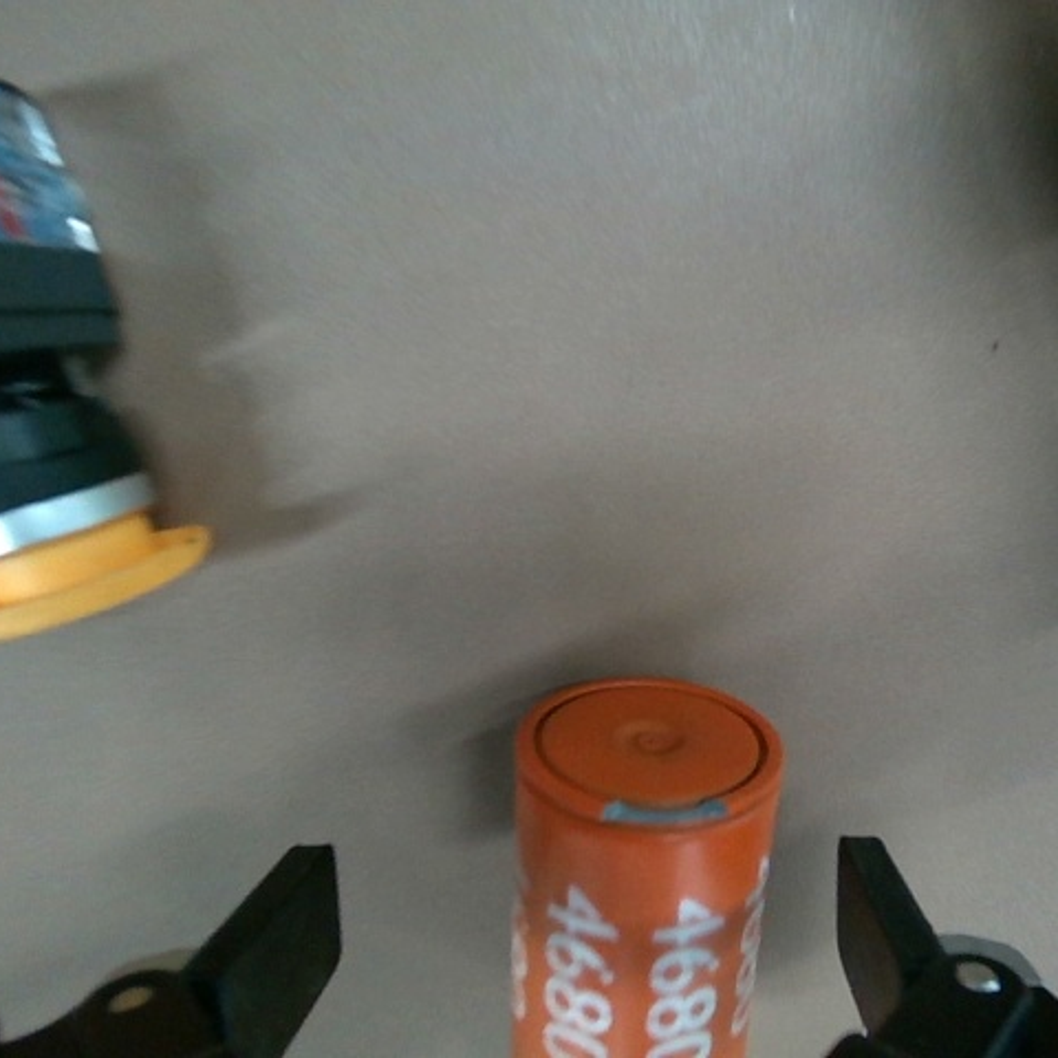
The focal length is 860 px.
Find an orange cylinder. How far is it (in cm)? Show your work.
Pixel: (646, 776)
Opposite edges: (520, 866), (765, 872)
Size in pixels = sqrt((765 - 520)^2 + (872 - 866)^2) = 245 px
True size: about 4.0 cm
Depth = focal length * true size / size in pixels = 860 * 4.0 / 245 = 14.0 cm
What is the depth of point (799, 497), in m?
0.157
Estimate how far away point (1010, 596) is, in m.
0.165
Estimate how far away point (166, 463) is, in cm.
14.9
